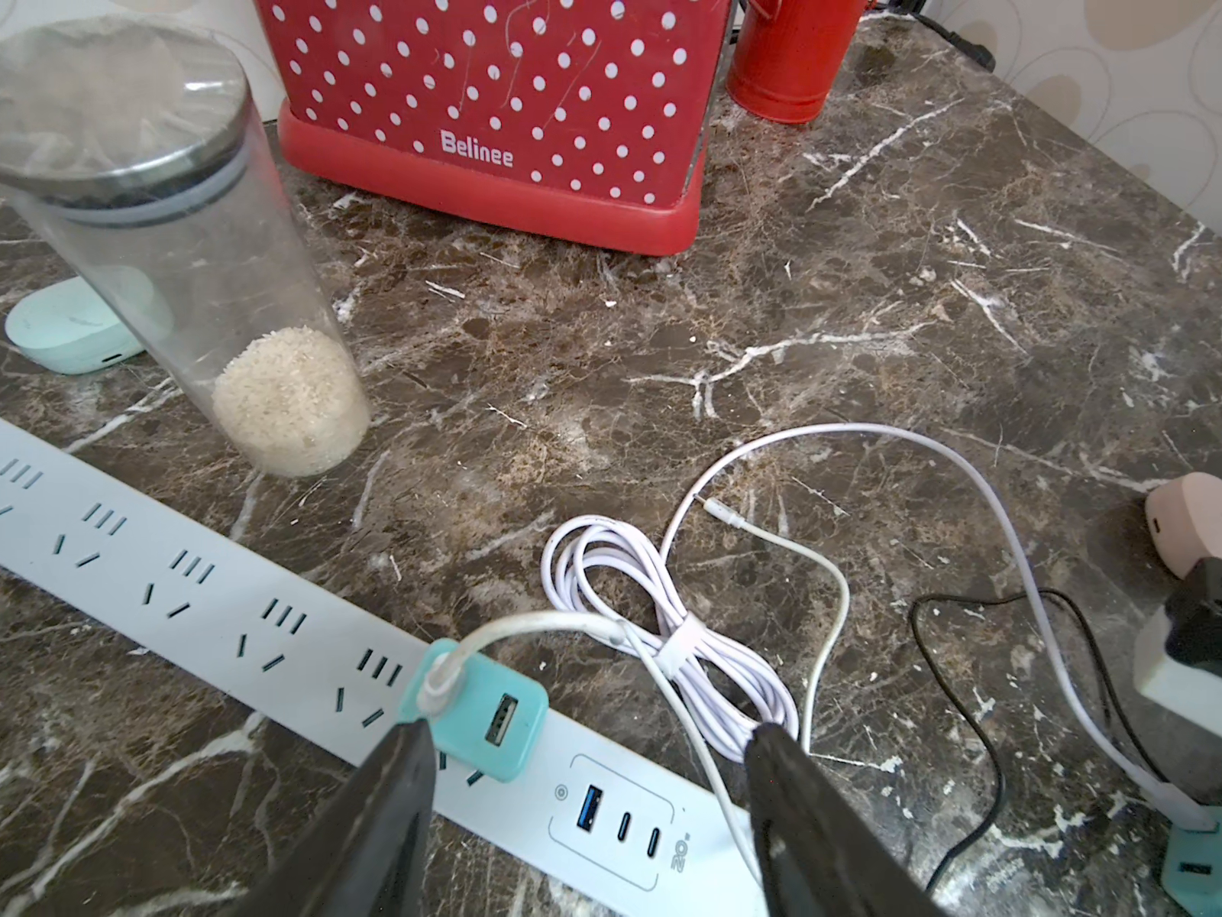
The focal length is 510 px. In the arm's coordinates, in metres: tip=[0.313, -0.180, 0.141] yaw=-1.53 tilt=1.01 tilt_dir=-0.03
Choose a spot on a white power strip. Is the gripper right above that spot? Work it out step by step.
White power strip: at (137, 557)
Spot straight below the gripper: (555, 764)
Offset right in the picture: about -0.164 m
Offset up in the picture: about 0.065 m
Picture right, in the arm's axes = (cos(yaw), sin(yaw)) = (cos(-1.53), sin(-1.53)) = (0.041, -0.999)
Picture up, in the arm's axes = (-sin(yaw), cos(yaw)) = (0.999, 0.041)
Move = offset right * picture right + offset up * picture up = -0.164 * (0.041, -0.999) + 0.065 * (0.999, 0.041) = (0.058, 0.167) m
New position = tip + move = (0.313, -0.180) + (0.058, 0.167) = (0.371, -0.013) m
Length of the move = sqrt(0.058^2 + 0.167^2) = 0.177 m
Lined up (within 0.02 m)? 0.177 >= 0.02, so no
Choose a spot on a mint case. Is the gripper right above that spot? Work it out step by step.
Mint case: at (74, 334)
Spot straight below the gripper: (555, 764)
Offset right in the picture: about -0.238 m
Offset up in the picture: about 0.170 m
Picture right, in the arm's axes = (cos(yaw), sin(yaw)) = (cos(-1.53), sin(-1.53)) = (0.041, -0.999)
Picture up, in the arm's axes = (-sin(yaw), cos(yaw)) = (0.999, 0.041)
Move = offset right * picture right + offset up * picture up = -0.238 * (0.041, -0.999) + 0.170 * (0.999, 0.041) = (0.160, 0.245) m
New position = tip + move = (0.313, -0.180) + (0.160, 0.245) = (0.473, 0.065) m
Length of the move = sqrt(0.160^2 + 0.245^2) = 0.293 m
Lined up (within 0.02 m)? 0.293 >= 0.02, so no
